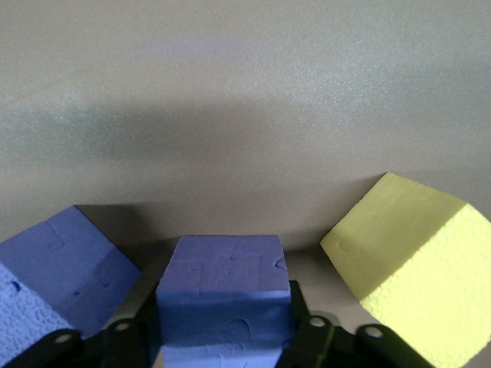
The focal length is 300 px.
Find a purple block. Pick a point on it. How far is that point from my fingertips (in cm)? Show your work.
Where the fingertips would meet: pixel (227, 293), depth ≈ 16.4 cm
Purple block: pixel (223, 294), depth ≈ 12.6 cm
Forward = object depth - fingertip depth = 12.6 - 16.4 = -3.8 cm
Right of the fingertips ≈ 0.1 cm
Down from the fingertips ≈ -1.3 cm
Total distance = sqrt(forward^2 + right^2 + down^2) = sqrt((-3.8)^2 + 0.1^2 + (-1.3)^2) = 4.0 cm
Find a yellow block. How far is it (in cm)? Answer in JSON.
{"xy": [414, 268], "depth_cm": 11.6}
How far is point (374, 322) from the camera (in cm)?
19.7
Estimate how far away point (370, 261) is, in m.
0.133
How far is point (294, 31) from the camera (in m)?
0.154
